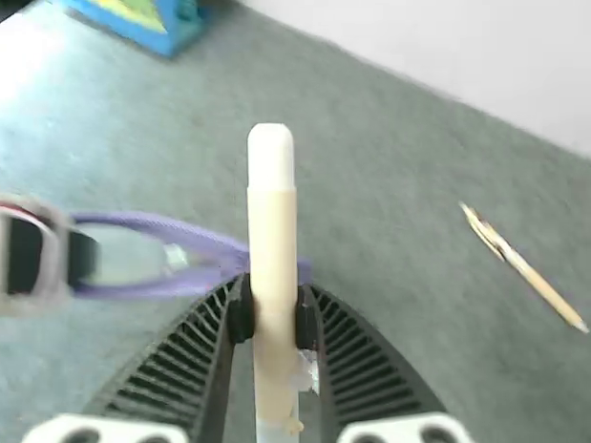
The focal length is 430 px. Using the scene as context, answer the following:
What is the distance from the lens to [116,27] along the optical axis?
561 mm

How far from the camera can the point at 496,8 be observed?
1.312 ft

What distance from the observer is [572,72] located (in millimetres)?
402

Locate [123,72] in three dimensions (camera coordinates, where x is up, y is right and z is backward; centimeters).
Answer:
(18.6, -21.3, -54.4)

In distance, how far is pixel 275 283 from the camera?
125 millimetres

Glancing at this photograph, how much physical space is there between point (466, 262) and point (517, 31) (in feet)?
0.733

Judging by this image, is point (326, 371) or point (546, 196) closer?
point (326, 371)

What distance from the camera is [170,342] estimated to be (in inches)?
3.86

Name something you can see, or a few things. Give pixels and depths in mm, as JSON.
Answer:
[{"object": "pencil", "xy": [521, 267], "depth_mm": 390}, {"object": "cream stick", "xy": [270, 222], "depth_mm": 121}]

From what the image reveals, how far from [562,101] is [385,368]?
1.460 ft

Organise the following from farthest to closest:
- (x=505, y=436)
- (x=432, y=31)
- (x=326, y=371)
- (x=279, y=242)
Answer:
1. (x=432, y=31)
2. (x=505, y=436)
3. (x=279, y=242)
4. (x=326, y=371)

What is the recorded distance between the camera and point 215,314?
11.5 centimetres

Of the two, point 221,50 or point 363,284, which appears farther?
point 221,50

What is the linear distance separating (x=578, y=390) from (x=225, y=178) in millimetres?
372

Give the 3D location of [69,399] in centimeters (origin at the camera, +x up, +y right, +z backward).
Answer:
(-14.6, -18.6, -35.9)

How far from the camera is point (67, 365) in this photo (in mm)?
373

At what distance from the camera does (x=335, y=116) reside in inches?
19.53
